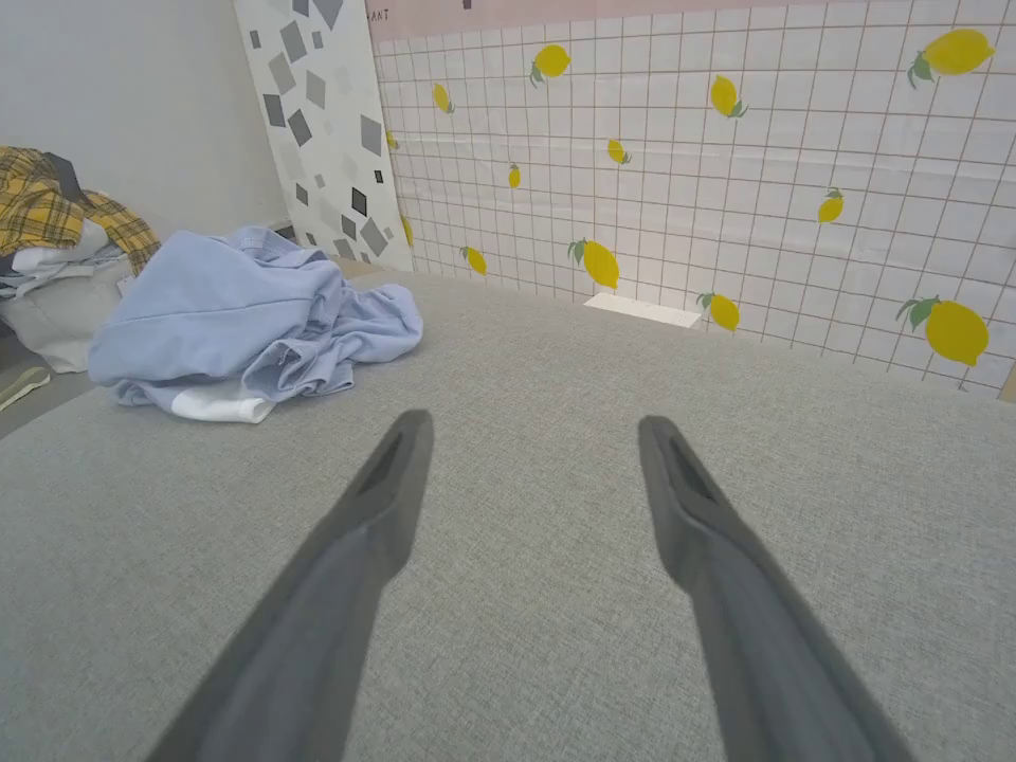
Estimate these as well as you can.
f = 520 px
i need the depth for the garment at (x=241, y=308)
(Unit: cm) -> 37cm
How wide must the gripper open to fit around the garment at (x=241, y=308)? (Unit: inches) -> 9in
